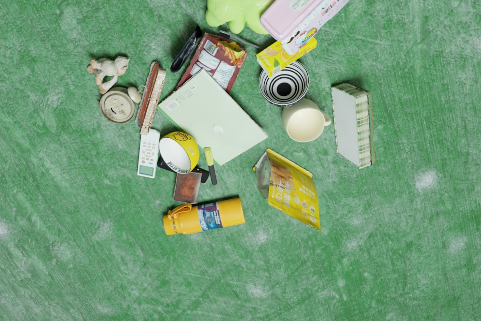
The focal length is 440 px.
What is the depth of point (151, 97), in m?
1.115
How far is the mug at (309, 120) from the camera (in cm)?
113.4
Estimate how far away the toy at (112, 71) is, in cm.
111.1
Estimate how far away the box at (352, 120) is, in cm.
113.1
